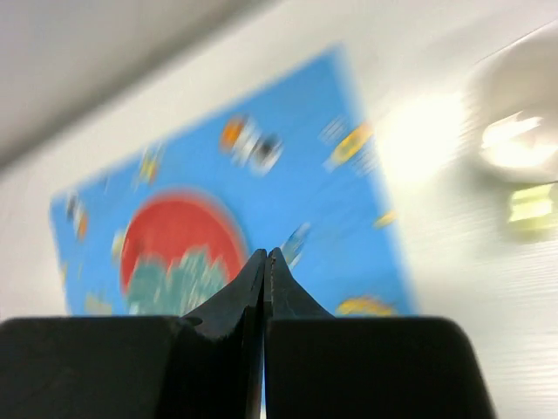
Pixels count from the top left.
farther one between pixel (124, 129) and pixel (528, 138): Pixel (124, 129)
pixel (517, 70) camera depth: 28.8 centimetres
pixel (54, 254) distance from pixel (188, 289): 30.8 centimetres
farther item, pixel (103, 107) vs pixel (148, 372): Pixel (103, 107)
pixel (148, 372) / pixel (103, 107) distance: 59.5 centimetres
camera proximity pixel (54, 254) vs pixel (188, 289): Pixel (188, 289)
